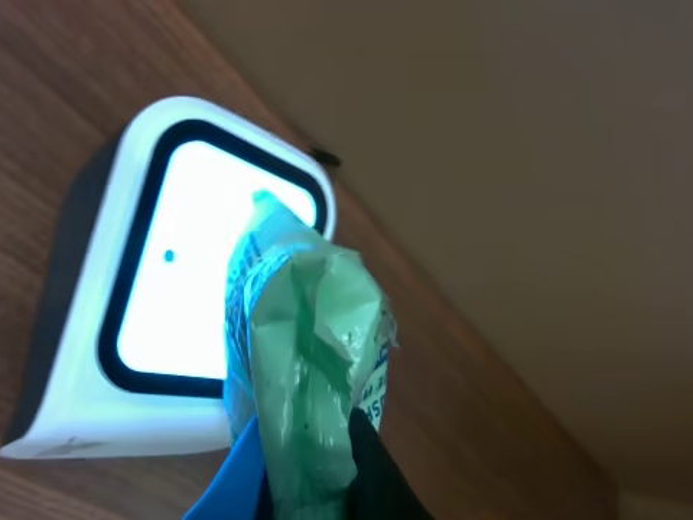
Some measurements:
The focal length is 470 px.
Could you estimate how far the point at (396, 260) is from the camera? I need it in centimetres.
37.5 centimetres
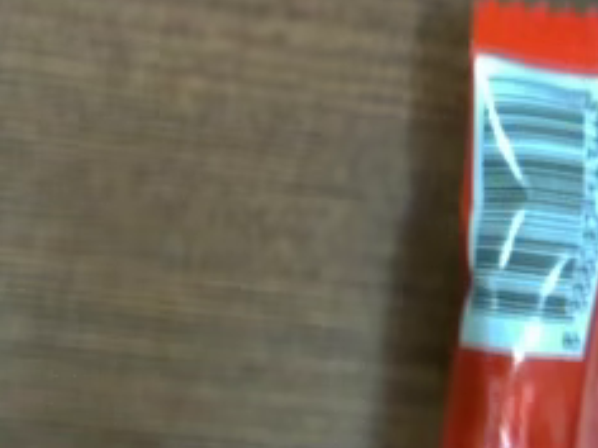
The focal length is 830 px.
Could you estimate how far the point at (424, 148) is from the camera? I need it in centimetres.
10.4 centimetres
